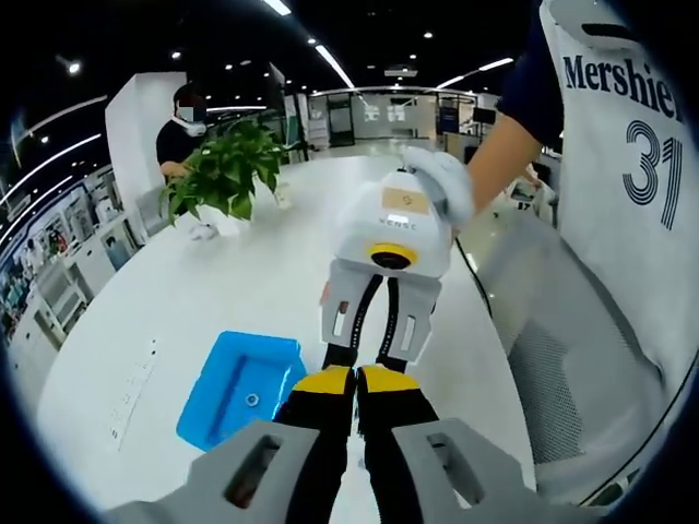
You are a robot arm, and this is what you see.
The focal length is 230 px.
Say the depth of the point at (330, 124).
5637 mm
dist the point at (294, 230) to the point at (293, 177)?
741 mm
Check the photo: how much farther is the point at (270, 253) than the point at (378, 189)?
420 mm
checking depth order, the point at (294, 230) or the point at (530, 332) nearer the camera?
the point at (530, 332)
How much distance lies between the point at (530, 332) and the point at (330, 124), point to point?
6775 mm
